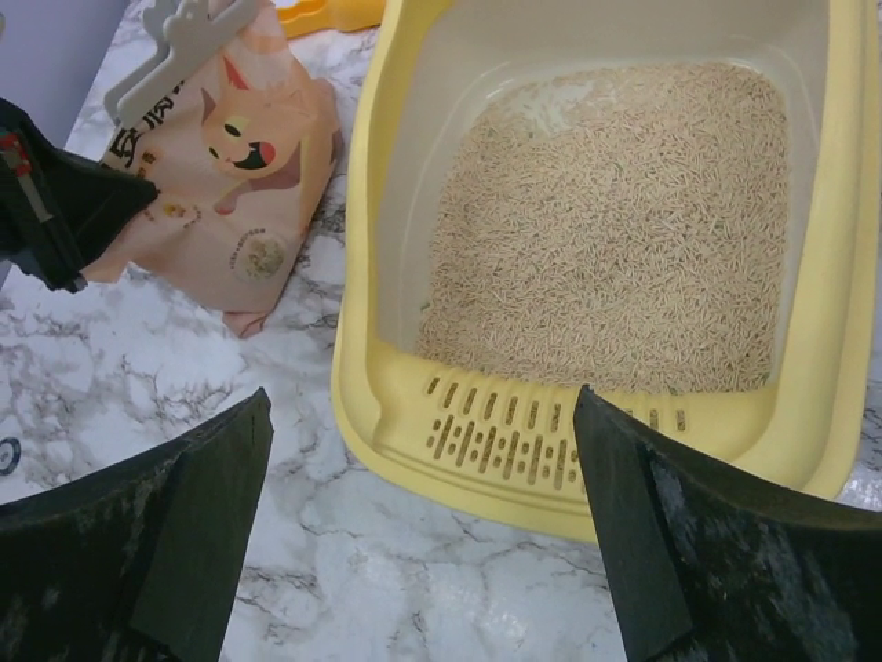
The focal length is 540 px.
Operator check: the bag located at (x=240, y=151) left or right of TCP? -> left
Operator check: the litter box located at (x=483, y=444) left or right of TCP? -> right
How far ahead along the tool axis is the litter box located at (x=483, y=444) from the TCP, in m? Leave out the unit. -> 0.060
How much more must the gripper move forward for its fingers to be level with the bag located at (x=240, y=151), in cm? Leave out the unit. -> 27.8
